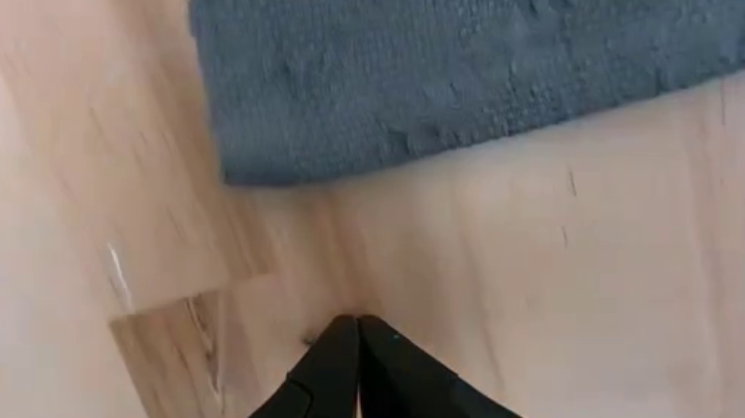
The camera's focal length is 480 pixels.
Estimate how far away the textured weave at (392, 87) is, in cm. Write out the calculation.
Real size ~ 9.8 cm
Opposite edges: (206, 87), (688, 87)
Size in the image = 688 - 206 = 482 px
Depth = focal length * real size / size in the image = 480 * 9.8 / 482 = 9.8 cm
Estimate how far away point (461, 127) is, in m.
0.10
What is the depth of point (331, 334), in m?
0.09
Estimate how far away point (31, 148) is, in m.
0.10
